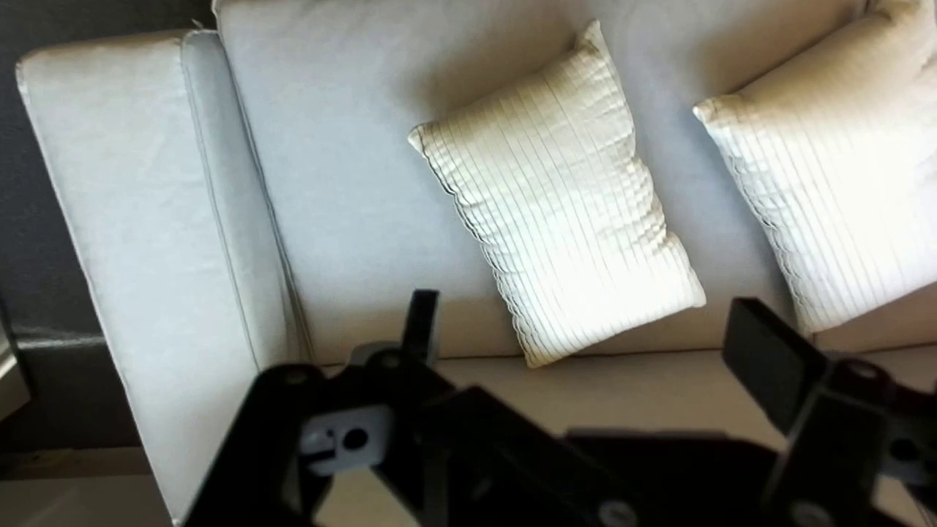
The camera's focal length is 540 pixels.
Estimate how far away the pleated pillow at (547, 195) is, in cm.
74.9
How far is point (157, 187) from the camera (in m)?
0.745
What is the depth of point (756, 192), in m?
0.706
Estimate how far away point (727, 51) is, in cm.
73.6
